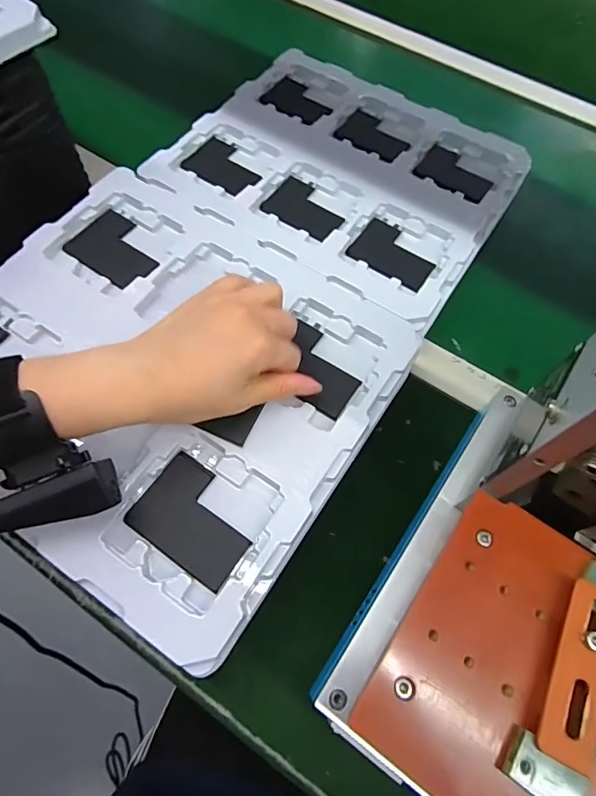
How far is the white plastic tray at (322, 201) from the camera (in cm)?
48.5
